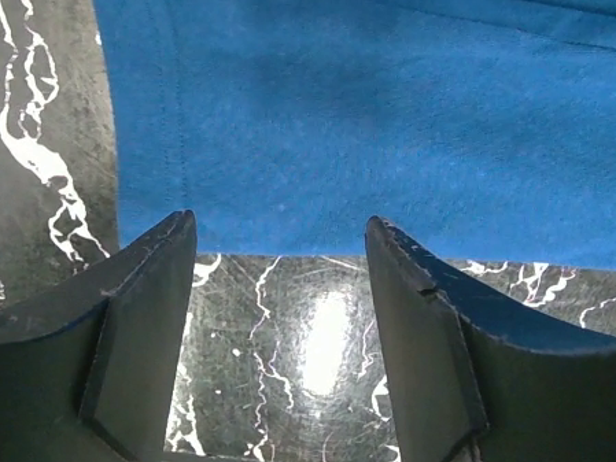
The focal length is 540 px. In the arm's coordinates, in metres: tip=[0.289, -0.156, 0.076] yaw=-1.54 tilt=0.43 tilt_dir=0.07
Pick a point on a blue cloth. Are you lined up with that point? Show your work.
Blue cloth: pixel (452, 32)
Spot straight below the gripper: (285, 147)
Error right in the image ≈ 0.053 m
Error up in the image ≈ 0.046 m
Image right, in the arm's axes = (cos(yaw), sin(yaw)) = (cos(-1.54), sin(-1.54)) = (0.031, -1.000)
Image up, in the arm's axes = (-sin(yaw), cos(yaw)) = (1.000, 0.031)
Move = error right × image right + error up × image up = 0.053 × (0.031, -1.000) + 0.046 × (1.000, 0.031) = (0.048, -0.052) m
Goal = tip + move = (0.289, -0.156) + (0.048, -0.052) = (0.337, -0.208) m
Length of the move = √(0.048² + (-0.052)²) = 0.071 m
Lined up (within 0.02 m)? 0.071 ≥ 0.02, so no
